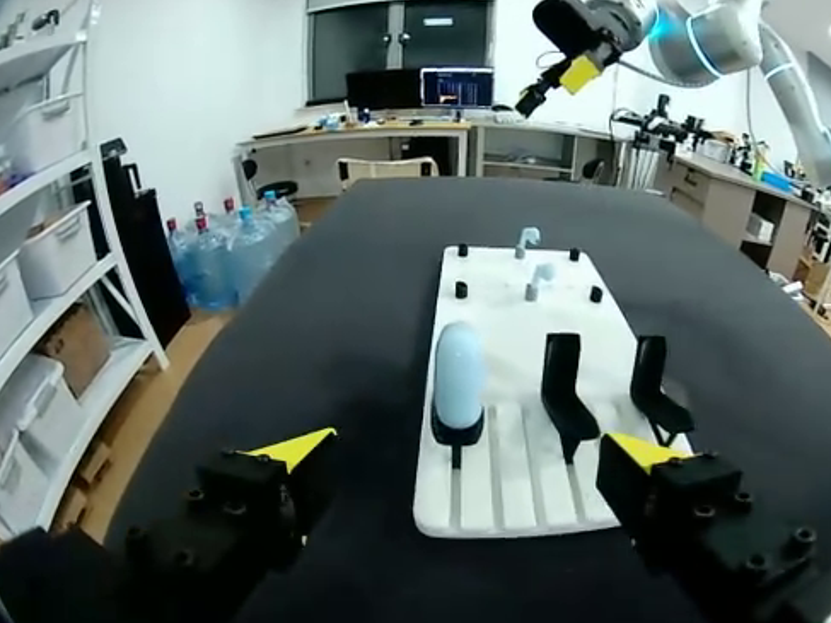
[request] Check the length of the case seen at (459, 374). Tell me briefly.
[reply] around 5.1 cm
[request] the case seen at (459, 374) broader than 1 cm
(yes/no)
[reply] Yes.
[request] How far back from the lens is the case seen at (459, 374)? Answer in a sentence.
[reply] The case seen at (459, 374) sits about 16.3 cm away.
